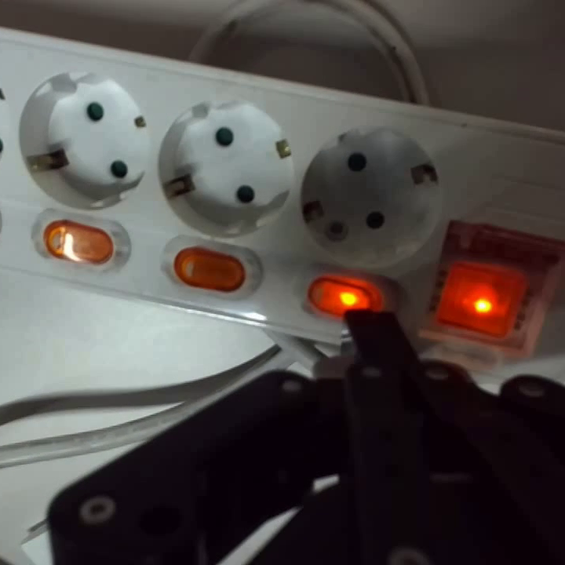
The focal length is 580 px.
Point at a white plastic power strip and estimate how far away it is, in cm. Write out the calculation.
Pixel: (473, 169)
Edges: (168, 304), (213, 69)
Size in pixels = sqrt((213 - 168)^2 + (304 - 69)^2) = 239 px
Real size: about 7.2 cm
Depth = focal length * real size / size in pixels = 580 * 7.2 / 239 = 17.5 cm
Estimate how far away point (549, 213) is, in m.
0.161
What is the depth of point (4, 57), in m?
0.164
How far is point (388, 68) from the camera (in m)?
0.201
